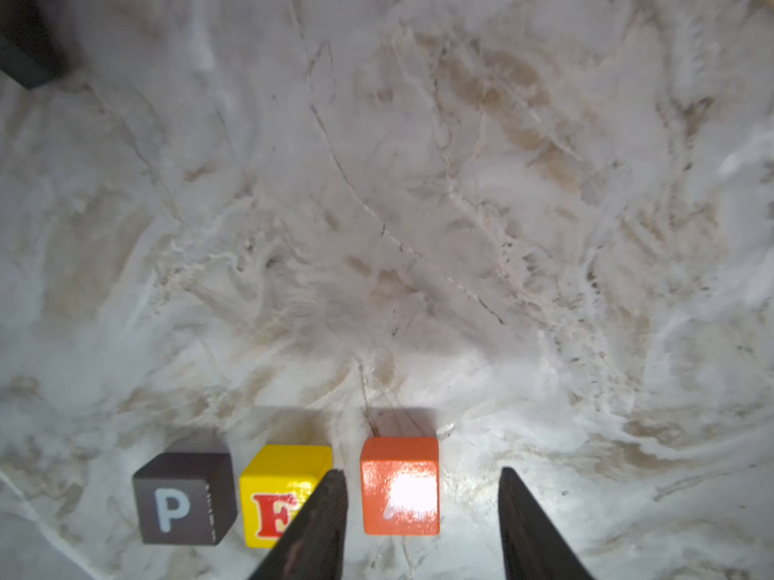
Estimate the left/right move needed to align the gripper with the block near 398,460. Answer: left by 0.9 centimeters
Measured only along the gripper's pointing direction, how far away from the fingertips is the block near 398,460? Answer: 2.0 centimeters
